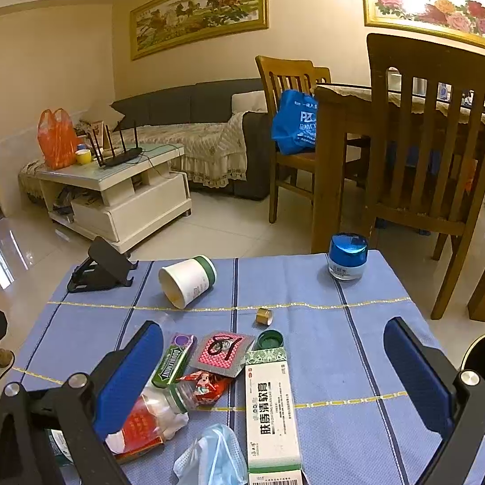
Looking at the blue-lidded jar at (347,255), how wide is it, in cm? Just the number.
6.6
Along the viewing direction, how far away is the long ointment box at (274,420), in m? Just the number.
0.217
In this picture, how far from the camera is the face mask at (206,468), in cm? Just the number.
15.9
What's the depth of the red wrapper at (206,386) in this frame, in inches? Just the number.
9.8
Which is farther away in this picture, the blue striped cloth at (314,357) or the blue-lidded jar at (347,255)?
blue-lidded jar
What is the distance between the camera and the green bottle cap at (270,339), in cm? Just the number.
32.6
